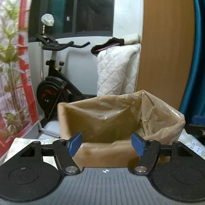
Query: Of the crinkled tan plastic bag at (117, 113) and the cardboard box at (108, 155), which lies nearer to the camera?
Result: the cardboard box
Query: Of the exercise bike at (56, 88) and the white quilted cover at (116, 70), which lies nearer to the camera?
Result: the white quilted cover
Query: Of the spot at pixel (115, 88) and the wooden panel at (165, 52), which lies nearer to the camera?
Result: the wooden panel at (165, 52)
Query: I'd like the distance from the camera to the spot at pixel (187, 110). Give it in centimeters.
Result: around 58.4 cm
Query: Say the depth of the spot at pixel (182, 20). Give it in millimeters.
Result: around 399 mm
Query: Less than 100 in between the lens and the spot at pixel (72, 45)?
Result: yes
